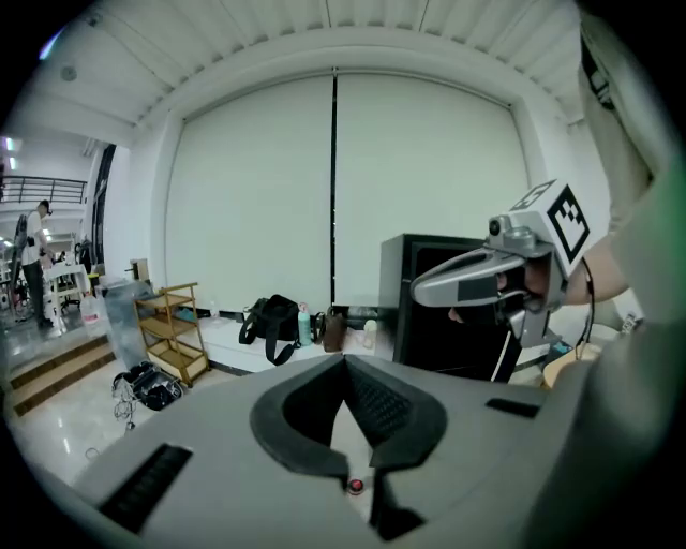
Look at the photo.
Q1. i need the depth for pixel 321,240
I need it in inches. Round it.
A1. 44

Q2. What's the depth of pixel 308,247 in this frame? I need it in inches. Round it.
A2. 44

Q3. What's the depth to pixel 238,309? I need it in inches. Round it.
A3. 48

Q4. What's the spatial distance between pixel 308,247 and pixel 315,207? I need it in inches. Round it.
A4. 11

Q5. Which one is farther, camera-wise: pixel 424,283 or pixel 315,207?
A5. pixel 315,207

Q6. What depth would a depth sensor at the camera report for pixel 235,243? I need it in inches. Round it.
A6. 45

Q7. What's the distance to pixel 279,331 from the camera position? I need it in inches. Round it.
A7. 40

